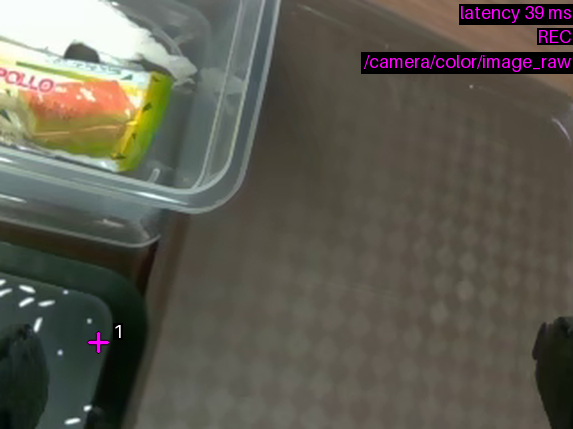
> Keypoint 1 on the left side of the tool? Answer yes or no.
Yes.
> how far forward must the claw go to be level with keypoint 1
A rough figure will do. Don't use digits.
Thirteen centimetres.
